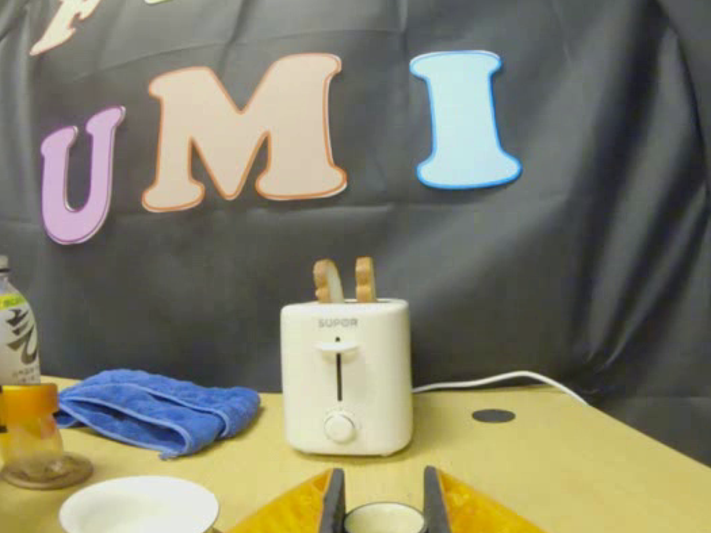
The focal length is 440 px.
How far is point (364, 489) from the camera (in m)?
0.344
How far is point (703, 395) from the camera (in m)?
0.566
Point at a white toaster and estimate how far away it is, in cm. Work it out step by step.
Pixel: (341, 337)
Opposite edges: (281, 381), (411, 376)
Apparent size = √((411 - 281)² + (381 - 376)²) = 130 px
True size ≈ 13.2 cm
Depth = focal length · true size / apparent size = 440 · 13.2 / 130 = 44.7 cm
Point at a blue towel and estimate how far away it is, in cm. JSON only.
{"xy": [167, 414], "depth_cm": 43.1}
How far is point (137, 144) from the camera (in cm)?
68.6
